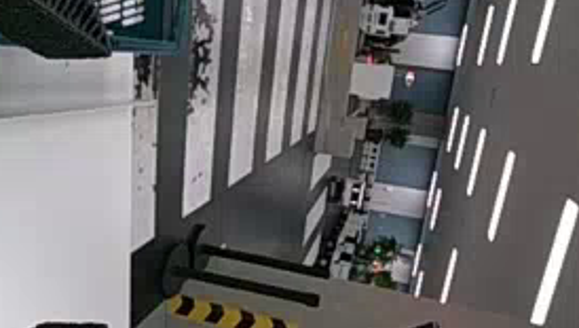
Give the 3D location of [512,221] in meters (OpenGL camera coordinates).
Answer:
(2.690, -0.694, -5.533)

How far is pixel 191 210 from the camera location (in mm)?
2844

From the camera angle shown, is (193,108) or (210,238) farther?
(210,238)

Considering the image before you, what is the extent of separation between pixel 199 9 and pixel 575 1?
4323 mm

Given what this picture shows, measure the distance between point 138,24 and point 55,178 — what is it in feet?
0.725

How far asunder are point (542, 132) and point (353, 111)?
4.665 meters

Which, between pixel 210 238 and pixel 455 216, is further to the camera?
pixel 455 216

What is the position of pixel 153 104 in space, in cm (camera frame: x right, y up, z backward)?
(-65.0, 28.1, -219.3)

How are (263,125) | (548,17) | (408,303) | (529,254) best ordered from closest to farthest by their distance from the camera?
(408,303) → (263,125) → (529,254) → (548,17)

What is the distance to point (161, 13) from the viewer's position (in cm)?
47.2

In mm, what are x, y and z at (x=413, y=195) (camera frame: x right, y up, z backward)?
(3768, -982, -14045)

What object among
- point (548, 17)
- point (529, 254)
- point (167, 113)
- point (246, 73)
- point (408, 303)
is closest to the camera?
point (167, 113)

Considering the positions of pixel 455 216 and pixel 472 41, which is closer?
pixel 455 216

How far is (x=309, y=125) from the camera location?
20.168 ft

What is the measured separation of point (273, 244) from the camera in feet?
17.086

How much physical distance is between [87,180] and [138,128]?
5.158ft

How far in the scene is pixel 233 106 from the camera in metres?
3.271

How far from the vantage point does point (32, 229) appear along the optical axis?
0.528 meters

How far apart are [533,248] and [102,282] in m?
4.877

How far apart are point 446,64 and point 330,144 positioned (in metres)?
8.107

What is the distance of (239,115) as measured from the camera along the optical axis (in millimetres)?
3428

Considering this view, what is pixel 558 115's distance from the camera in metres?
4.731

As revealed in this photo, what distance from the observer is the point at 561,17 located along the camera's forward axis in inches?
208.09
